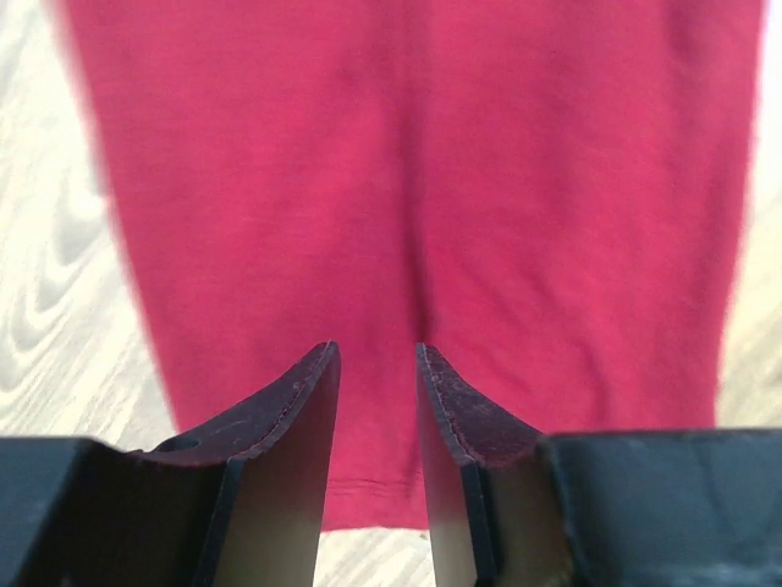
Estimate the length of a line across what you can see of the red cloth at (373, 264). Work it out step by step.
Actual size ≈ 24.9 cm
Opposite edges: (131, 264), (732, 264)
Size in pixels = 732 - 131 = 601 px
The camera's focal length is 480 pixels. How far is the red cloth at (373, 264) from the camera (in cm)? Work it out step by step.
Distance = focal length * actual size / size in pixels = 480 * 24.9 / 601 = 19.9 cm
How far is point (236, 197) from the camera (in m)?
0.193
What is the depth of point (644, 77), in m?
0.168
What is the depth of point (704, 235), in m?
0.185
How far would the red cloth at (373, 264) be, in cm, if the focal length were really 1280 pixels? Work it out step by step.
Distance = focal length * actual size / size in pixels = 1280 * 24.9 / 601 = 53.0 cm
